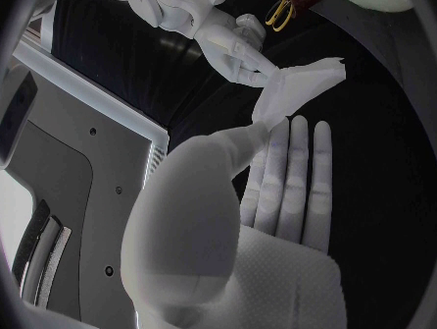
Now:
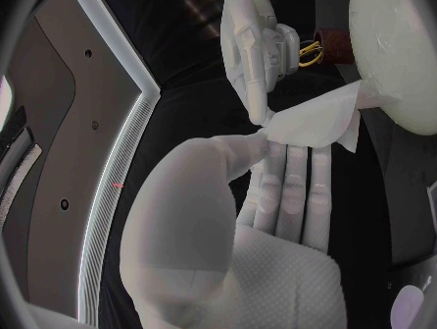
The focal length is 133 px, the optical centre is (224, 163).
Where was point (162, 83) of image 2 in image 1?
[167, 125]
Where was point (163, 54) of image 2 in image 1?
[158, 98]
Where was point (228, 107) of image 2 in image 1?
[232, 113]
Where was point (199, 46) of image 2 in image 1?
[187, 74]
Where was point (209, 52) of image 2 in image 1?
[198, 74]
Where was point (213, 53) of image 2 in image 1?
[201, 73]
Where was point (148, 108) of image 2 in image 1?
[162, 153]
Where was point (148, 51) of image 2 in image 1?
[145, 103]
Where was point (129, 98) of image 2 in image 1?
[143, 152]
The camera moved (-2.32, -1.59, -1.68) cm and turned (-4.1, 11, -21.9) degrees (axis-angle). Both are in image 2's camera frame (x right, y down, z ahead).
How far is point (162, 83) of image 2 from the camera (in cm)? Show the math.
In image 1: (167, 125)
Lens distortion: too large to triangulate
Depth by eye ≈ 133.2 cm
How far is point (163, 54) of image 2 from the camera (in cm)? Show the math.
In image 1: (158, 98)
Lens distortion: too large to triangulate
Depth by eye ≈ 102.9 cm
